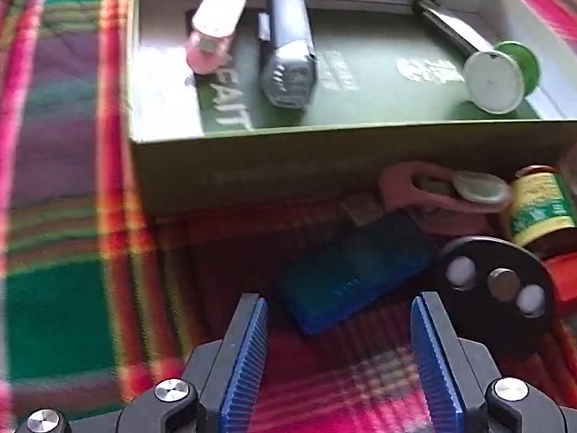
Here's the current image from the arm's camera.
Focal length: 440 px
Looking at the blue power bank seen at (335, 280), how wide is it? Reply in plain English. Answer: I'd say 2.1 cm.
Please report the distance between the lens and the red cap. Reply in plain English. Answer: Maybe 13.9 cm.
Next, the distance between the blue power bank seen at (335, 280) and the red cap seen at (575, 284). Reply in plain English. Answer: About 8.6 cm, straight-line.
